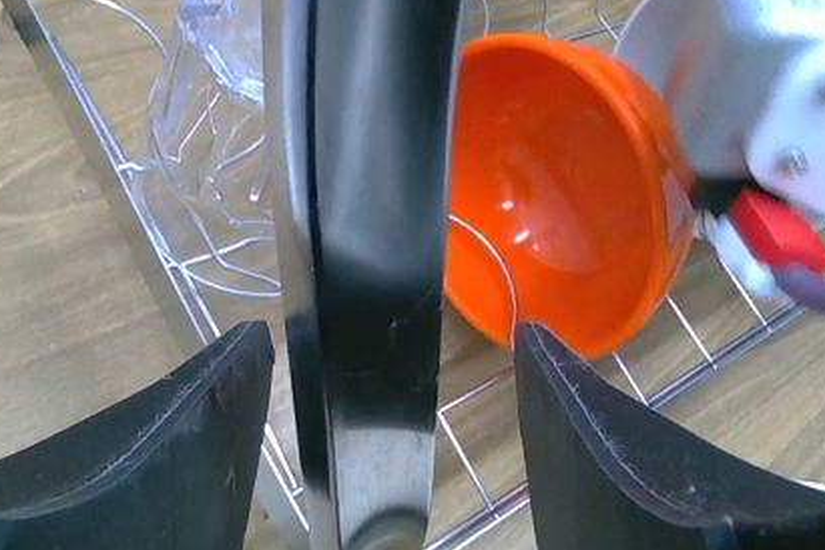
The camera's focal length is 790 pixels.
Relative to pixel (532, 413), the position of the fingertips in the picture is higher.
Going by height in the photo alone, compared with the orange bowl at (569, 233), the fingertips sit lower.
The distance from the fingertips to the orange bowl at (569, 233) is 0.148 metres.
